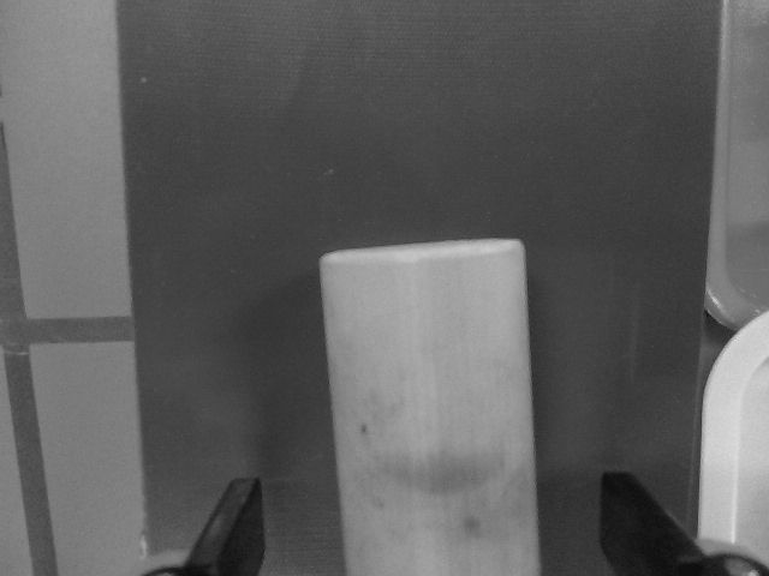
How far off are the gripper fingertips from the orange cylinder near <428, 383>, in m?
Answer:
0.057 meters
